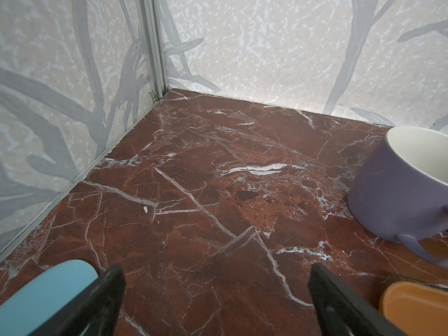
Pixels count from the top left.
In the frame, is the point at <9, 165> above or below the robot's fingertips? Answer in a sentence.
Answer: In the frame, the point at <9, 165> is above the robot's fingertips.
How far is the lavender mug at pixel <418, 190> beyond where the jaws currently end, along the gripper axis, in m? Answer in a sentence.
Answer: Measured along the approach axis, the fingertips are short of the lavender mug at pixel <418, 190> by 0.068 m.
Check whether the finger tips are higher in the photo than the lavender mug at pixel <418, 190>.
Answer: No.
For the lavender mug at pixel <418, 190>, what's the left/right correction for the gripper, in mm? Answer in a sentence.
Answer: Laterally, the lavender mug at pixel <418, 190> lies away from the gripper tips by 170 mm right.
